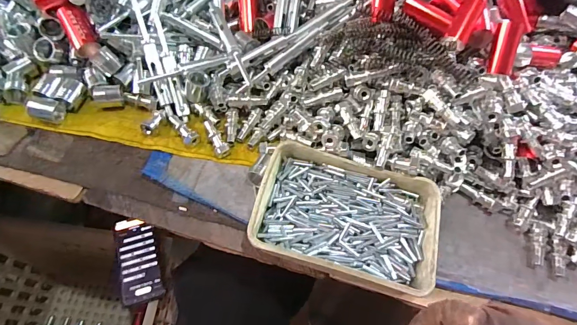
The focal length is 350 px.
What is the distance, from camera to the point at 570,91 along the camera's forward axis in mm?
454

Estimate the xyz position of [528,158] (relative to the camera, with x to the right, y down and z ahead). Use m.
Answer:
(0.299, -0.006, 0.439)

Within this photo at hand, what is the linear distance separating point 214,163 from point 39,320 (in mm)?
769

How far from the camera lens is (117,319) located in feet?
2.882

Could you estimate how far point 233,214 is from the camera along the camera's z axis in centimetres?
42.2

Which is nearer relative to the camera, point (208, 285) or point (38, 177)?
point (38, 177)

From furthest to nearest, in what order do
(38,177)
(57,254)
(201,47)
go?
1. (57,254)
2. (201,47)
3. (38,177)

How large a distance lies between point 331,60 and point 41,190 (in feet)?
1.276

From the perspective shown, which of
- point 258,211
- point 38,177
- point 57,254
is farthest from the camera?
point 57,254

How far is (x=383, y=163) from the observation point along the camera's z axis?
1.369 ft

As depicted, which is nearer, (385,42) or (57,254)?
(385,42)

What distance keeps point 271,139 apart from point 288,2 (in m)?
0.209

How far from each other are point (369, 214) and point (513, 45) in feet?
0.886

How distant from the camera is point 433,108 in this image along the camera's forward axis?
427 mm

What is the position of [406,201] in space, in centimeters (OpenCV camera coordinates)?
(14.1, 4.7, 42.3)

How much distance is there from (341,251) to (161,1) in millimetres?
410

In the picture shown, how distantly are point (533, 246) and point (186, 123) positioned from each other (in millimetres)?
460

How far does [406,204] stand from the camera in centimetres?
42.1

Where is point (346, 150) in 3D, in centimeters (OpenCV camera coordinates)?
(7.1, -1.5, 42.9)

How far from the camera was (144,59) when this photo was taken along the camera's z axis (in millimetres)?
463

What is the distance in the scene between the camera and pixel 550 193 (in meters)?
0.434

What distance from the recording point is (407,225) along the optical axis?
41.2 centimetres

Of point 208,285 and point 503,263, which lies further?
point 208,285
